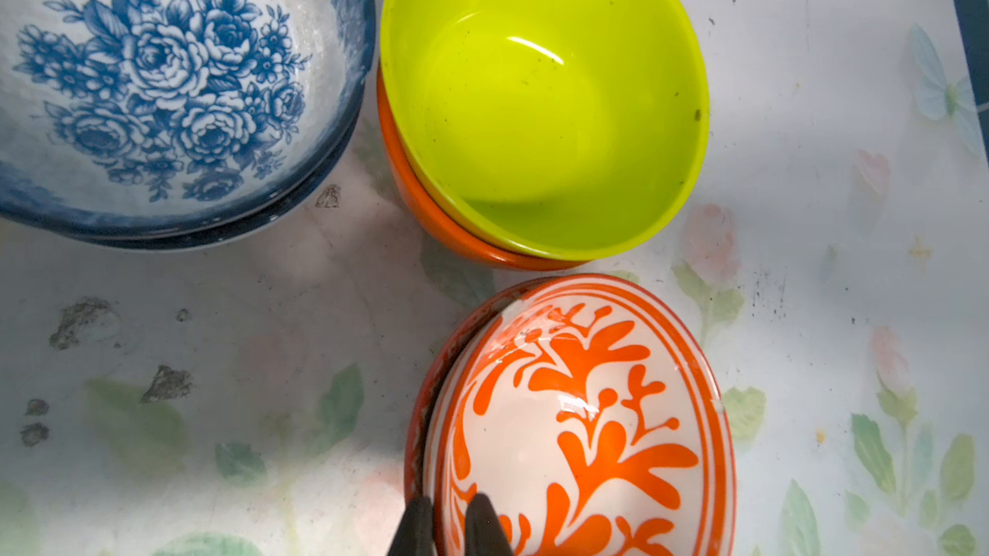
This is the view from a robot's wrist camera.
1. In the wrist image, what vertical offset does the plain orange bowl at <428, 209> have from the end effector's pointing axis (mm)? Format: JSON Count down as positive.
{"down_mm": -50}
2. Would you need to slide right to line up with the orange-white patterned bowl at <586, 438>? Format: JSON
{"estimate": true}
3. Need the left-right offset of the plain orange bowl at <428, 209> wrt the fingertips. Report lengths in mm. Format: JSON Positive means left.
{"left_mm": 7}
